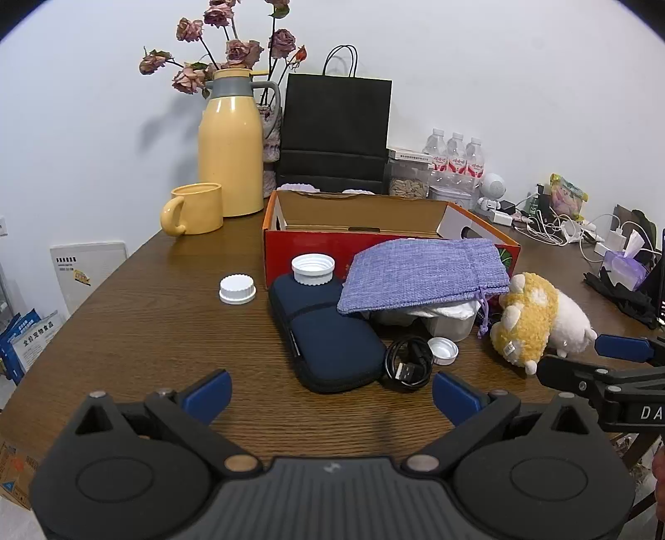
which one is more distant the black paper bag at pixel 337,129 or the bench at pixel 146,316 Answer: black paper bag
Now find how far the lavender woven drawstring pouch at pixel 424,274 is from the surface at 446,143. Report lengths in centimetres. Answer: 72.2
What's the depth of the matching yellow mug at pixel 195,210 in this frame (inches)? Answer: 18.7
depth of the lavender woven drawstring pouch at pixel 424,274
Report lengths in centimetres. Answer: 24.7
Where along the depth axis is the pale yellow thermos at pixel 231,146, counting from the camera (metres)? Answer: 0.516
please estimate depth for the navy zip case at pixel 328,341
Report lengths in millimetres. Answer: 236
